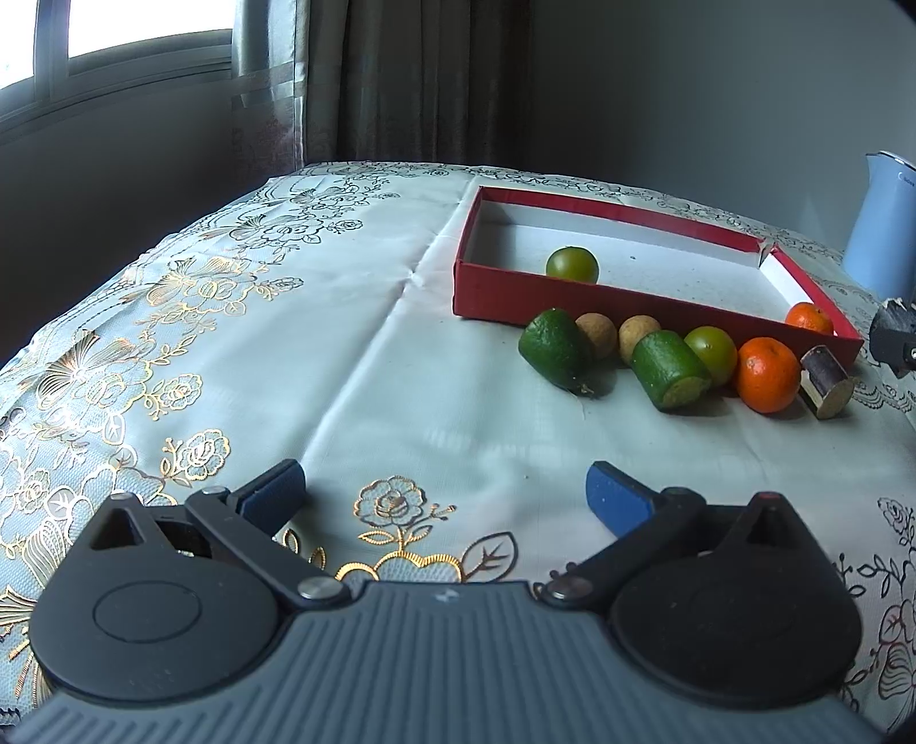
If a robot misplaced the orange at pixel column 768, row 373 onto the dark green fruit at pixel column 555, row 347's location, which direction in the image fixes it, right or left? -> right
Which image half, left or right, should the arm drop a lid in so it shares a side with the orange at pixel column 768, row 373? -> right
